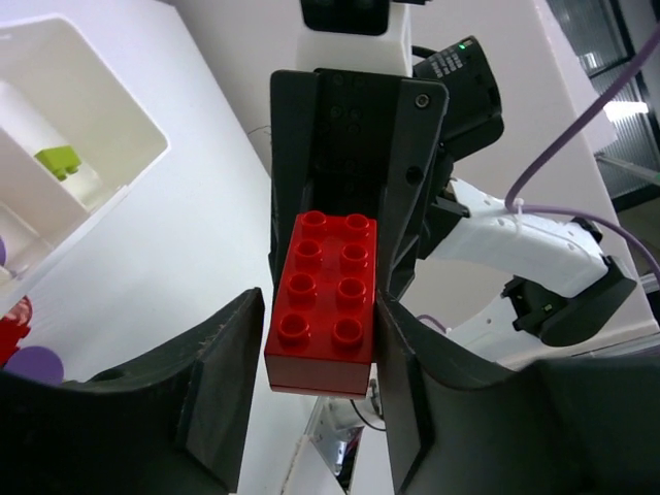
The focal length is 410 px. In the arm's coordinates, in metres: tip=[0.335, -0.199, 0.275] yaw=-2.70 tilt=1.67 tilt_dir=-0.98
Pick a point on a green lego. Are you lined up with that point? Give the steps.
Green lego: at (59, 159)
Where the gripper would land if lowered straight down: (315, 298)
Offset right in the image ~ -0.084 m
Offset up in the image ~ 0.227 m
Image right, in the arm's axes = (cos(yaw), sin(yaw)) = (cos(-2.70), sin(-2.70)) = (-0.904, -0.427)
Image up, in the arm's axes = (-sin(yaw), cos(yaw)) = (0.427, -0.904)
Move = offset right * image right + offset up * image up = -0.084 * (-0.904, -0.427) + 0.227 * (0.427, -0.904) = (0.173, -0.169) m
Goal = tip + move = (0.335, -0.199) + (0.173, -0.169) = (0.508, -0.368) m
Length of the move = sqrt(0.173**2 + (-0.169)**2) = 0.242 m
Lined up (within 0.02 m)? 0.242 >= 0.02, so no
